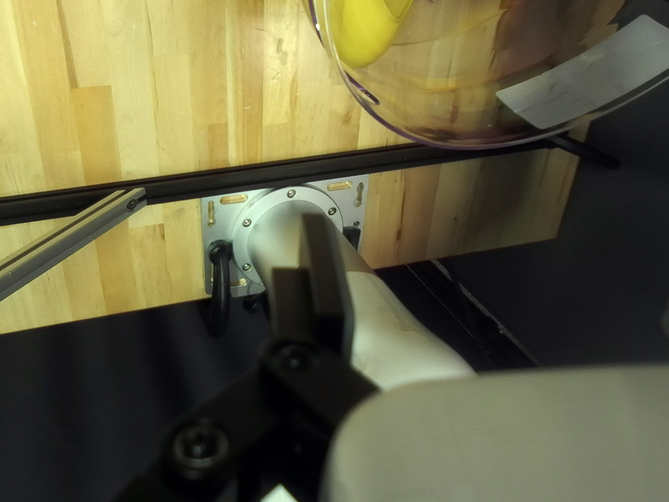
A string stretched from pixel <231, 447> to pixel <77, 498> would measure 71 cm.
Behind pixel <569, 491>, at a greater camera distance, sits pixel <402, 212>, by 65 cm.
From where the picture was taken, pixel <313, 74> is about 60 cm away.
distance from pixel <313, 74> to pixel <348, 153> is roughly 10 cm
